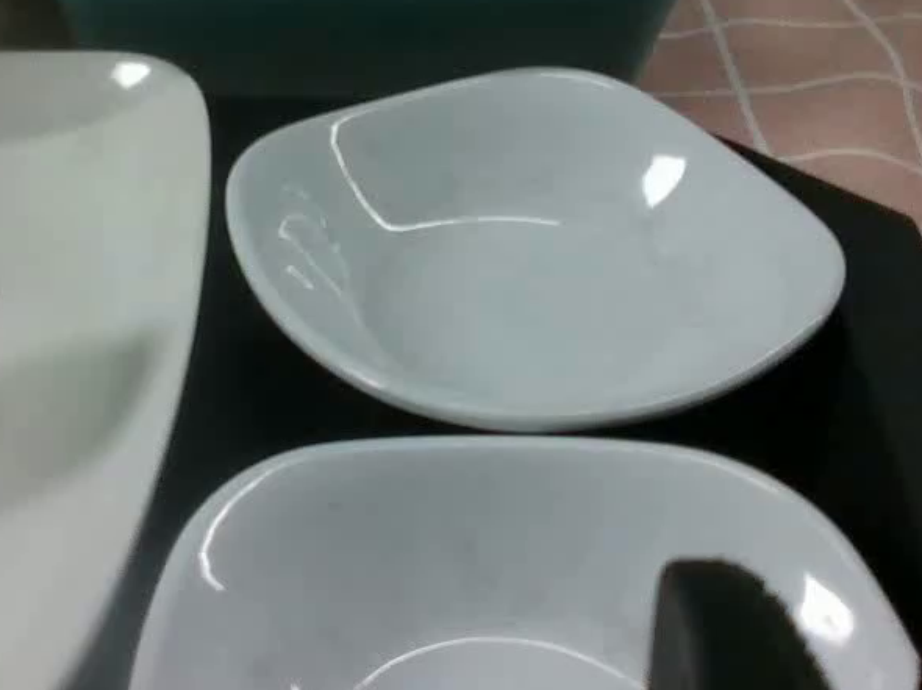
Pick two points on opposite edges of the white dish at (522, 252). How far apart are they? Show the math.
Real size: about 13.4 cm
Edge pixels: (261, 302), (795, 202)
Size in pixels = sqrt((795 - 261)^2 + (302 - 202)^2) = 543 px
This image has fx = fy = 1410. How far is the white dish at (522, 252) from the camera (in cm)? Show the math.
Distance from the camera = focal length * real size / size in pixels = 1410 * 13.4 / 543 = 34.8 cm
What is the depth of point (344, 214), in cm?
37.2
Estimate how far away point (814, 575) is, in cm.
25.8
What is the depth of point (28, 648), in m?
0.270
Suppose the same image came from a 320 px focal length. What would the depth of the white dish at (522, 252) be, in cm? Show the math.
Distance from the camera = focal length * real size / size in pixels = 320 * 13.4 / 543 = 7.9 cm
